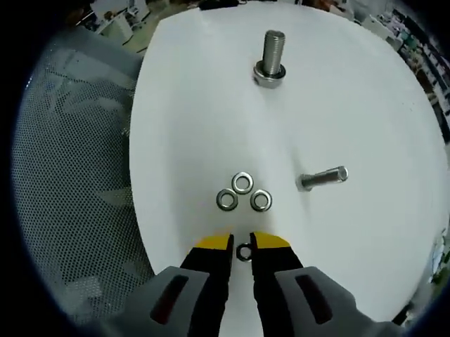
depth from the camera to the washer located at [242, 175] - 0.134 meters
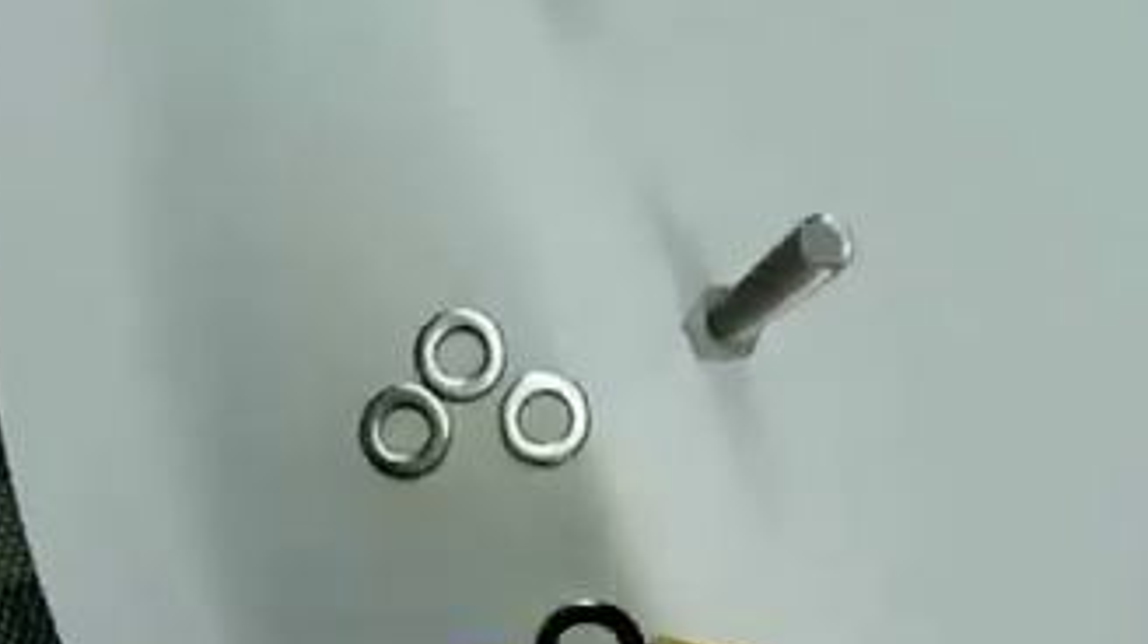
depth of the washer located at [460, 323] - 0.160 meters
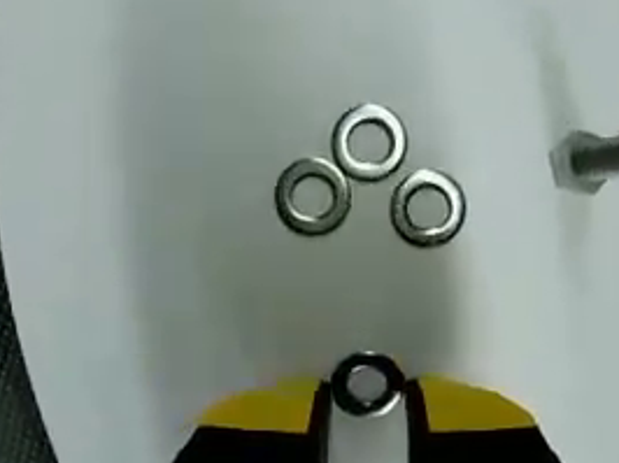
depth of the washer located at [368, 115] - 0.128 meters
